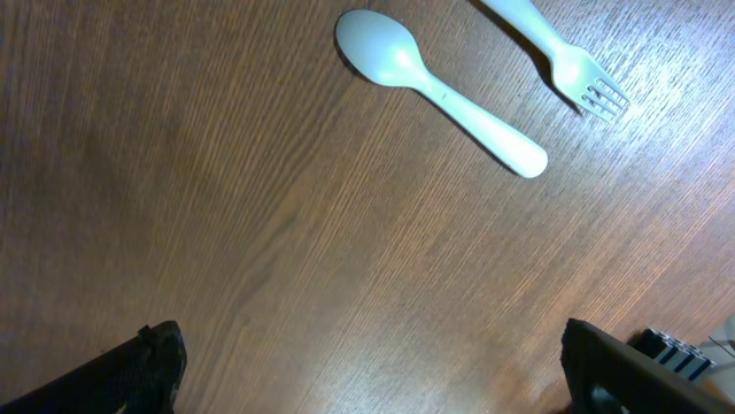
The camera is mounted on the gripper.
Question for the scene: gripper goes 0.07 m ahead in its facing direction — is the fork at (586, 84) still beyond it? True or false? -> True.
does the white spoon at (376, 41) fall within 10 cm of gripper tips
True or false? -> False.
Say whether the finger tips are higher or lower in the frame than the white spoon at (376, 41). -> Lower.
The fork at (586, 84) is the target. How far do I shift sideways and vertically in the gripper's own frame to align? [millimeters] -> right: 135 / up: 44
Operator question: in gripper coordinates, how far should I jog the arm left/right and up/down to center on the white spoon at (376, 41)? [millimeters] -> right: 6 / up: 68
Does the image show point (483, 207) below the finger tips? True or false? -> False.
